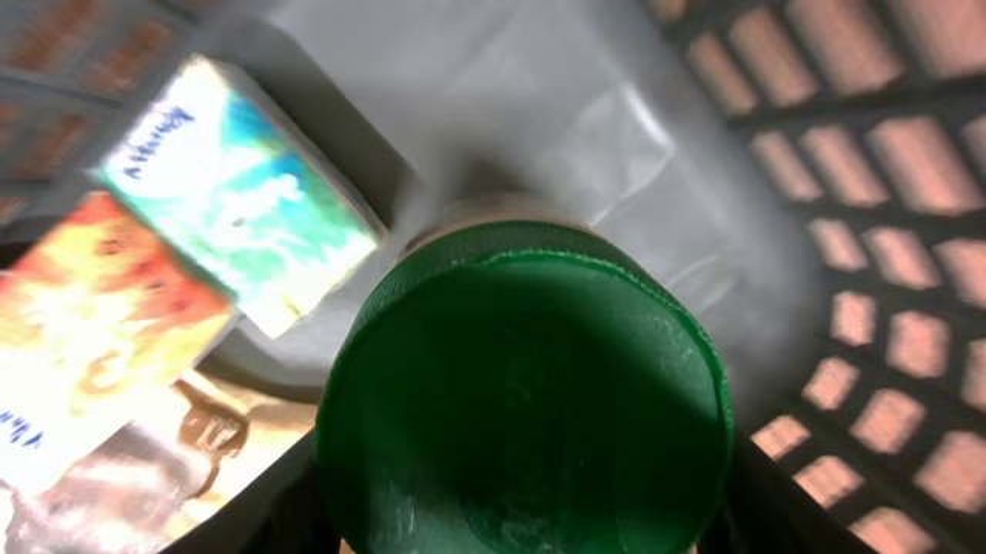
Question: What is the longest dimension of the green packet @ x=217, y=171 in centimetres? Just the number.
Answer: 7.3

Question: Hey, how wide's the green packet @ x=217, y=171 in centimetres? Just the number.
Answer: 5.0

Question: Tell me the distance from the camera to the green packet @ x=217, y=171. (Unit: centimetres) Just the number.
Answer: 14.5

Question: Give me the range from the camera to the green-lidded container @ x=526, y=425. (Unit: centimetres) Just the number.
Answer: 7.6

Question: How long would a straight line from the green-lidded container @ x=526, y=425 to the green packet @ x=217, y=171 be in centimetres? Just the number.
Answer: 12.2

